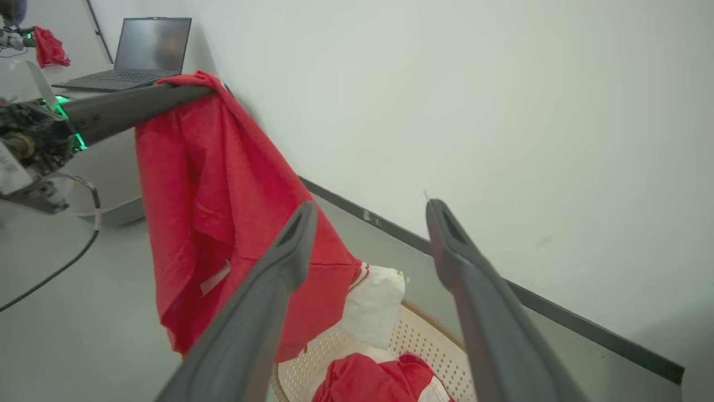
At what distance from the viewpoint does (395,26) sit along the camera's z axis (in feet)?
1.532

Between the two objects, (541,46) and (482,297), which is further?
(541,46)

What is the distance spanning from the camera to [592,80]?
0.345m

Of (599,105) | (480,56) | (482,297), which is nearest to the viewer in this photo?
(482,297)

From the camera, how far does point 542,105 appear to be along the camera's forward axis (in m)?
0.391

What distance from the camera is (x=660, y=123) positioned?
320 millimetres

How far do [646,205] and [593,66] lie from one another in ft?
0.667

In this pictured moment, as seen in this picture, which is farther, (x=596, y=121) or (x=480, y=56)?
(x=480, y=56)

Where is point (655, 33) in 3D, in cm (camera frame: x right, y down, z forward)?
(33.6, -18.4, 29.2)

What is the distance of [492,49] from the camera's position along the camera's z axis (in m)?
0.398

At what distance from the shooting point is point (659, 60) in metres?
0.300

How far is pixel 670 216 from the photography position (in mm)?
356

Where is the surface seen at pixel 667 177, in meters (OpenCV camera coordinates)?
(0.398, -0.026, 0.338)

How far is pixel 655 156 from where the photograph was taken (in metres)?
0.337

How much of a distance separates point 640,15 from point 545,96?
124 mm

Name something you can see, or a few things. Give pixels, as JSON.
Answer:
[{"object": "laptop", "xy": [148, 48]}]

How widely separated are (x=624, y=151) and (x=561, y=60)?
145 mm

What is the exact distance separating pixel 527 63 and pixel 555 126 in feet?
0.318
